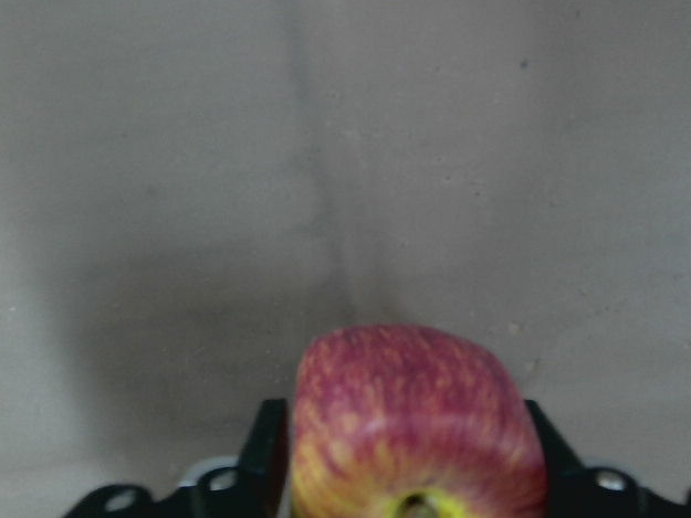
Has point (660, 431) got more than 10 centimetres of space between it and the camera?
yes

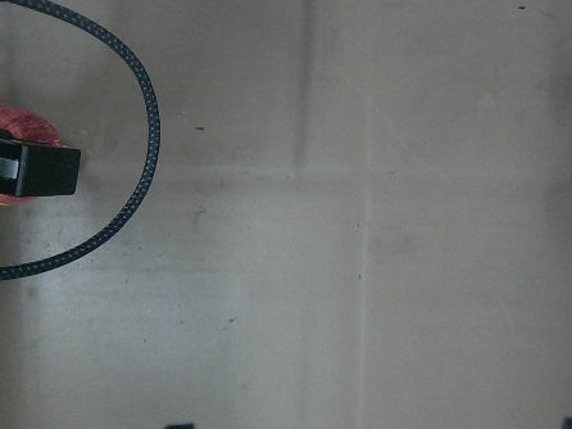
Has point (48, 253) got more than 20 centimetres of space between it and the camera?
yes

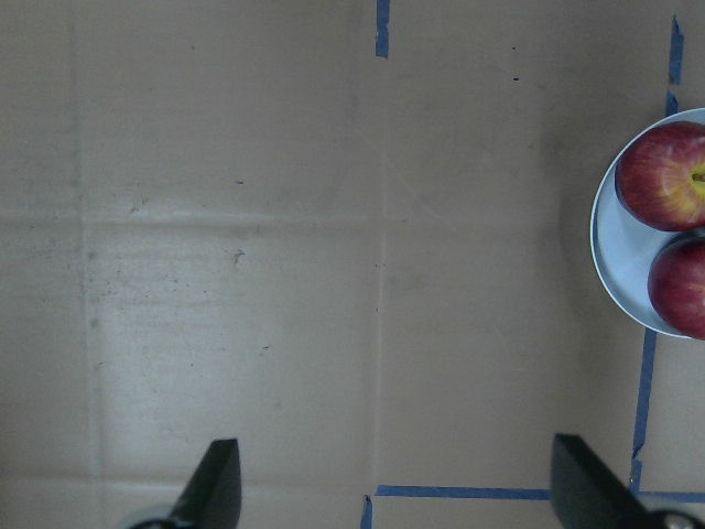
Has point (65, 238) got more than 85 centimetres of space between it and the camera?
no

